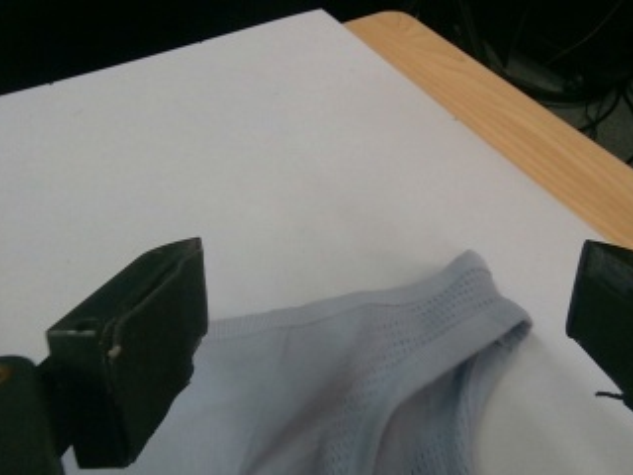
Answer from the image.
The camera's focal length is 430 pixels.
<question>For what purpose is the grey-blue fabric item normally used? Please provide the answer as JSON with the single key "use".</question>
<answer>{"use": "being worn as clothing"}</answer>
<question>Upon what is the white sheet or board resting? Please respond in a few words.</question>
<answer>A wooden surface</answer>
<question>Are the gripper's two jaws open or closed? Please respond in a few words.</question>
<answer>Open</answer>
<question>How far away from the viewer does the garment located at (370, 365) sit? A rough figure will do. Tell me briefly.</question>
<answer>The garment located at (370, 365) appears at a camera distance of 178 millimeters.</answer>
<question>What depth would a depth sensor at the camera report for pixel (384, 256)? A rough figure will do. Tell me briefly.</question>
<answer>The distance from the camera to pixel (384, 256) is 244 millimeters.</answer>
